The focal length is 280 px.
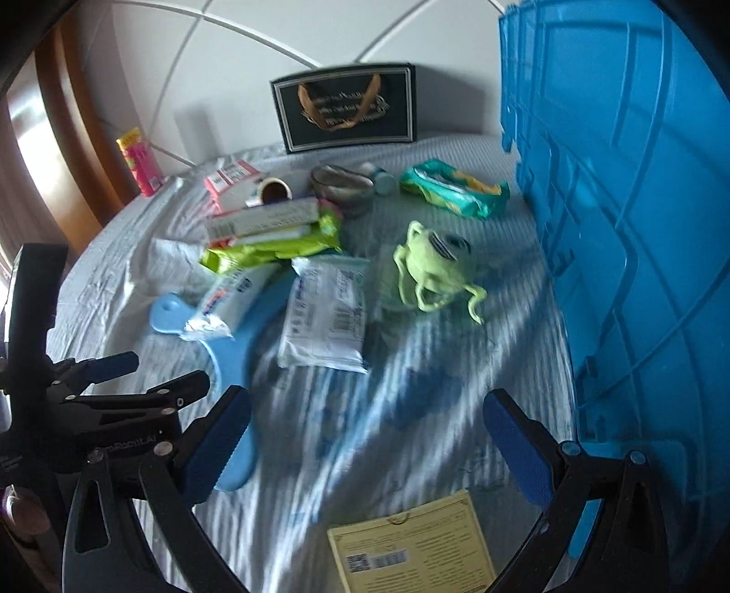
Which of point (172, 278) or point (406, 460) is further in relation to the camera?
point (172, 278)

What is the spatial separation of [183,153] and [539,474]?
0.916 meters

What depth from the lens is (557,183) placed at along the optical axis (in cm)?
14.7

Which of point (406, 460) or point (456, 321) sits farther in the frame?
point (456, 321)

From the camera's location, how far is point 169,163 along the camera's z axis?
602mm

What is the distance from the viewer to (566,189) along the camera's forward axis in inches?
5.30

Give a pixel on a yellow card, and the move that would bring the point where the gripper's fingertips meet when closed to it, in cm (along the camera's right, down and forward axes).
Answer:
(410, 548), offset (2.9, 11.8, 0.1)

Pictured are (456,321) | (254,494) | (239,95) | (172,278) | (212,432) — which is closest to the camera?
(212,432)

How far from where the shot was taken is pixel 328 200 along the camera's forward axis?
0.323 m

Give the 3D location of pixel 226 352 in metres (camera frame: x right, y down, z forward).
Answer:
(-0.127, 0.040, 0.235)

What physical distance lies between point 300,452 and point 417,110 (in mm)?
677

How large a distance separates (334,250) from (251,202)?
0.163 metres

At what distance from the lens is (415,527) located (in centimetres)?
14.0

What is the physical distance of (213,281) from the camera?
1.002 feet

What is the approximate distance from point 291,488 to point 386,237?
270 mm

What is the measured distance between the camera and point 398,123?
457mm

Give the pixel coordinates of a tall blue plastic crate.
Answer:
[639,227]

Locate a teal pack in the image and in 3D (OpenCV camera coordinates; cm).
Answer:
[456, 189], at (10.7, -13.9, 29.4)

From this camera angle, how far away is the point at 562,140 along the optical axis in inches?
5.08

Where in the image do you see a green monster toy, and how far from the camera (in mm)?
(434, 269), 225 mm

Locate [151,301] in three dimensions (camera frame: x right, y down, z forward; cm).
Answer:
(-28.9, -1.1, 30.0)
